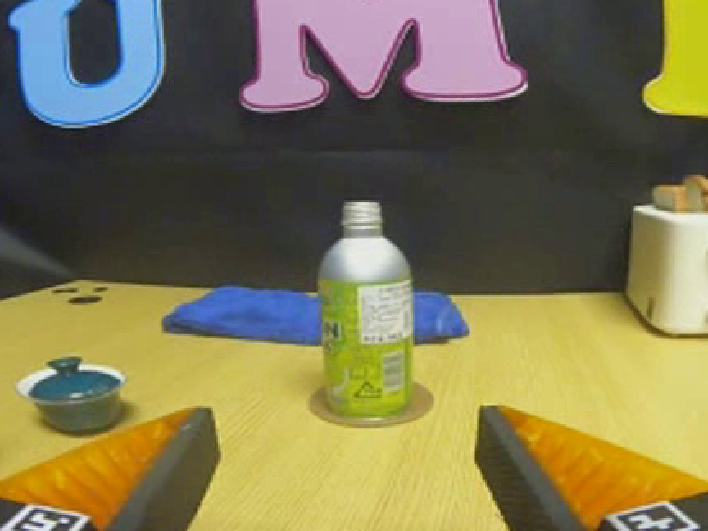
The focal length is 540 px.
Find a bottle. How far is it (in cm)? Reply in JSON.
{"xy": [367, 315], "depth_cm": 33.9}
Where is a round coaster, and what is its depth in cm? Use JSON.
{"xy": [371, 422], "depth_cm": 35.7}
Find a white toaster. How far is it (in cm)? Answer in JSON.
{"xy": [697, 264], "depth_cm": 43.3}
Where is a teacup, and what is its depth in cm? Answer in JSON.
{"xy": [72, 394], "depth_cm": 32.7}
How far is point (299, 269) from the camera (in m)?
0.744
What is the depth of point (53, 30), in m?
0.698
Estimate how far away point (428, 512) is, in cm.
25.2
